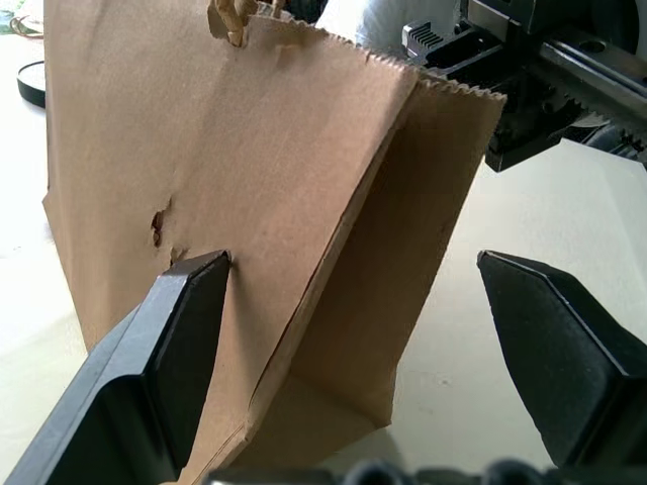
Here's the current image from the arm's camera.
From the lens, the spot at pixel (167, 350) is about 6.4 centimetres away.
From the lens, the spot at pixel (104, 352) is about 6.4 centimetres away.
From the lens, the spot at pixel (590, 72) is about 9.1 centimetres away.
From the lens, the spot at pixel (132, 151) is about 13.4 centimetres away.
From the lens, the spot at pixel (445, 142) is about 8.3 centimetres away.
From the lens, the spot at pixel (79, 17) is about 16.4 centimetres away.
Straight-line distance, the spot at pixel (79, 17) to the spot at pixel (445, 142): 16.8 centimetres.
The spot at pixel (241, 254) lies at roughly 9.9 centimetres from the camera.
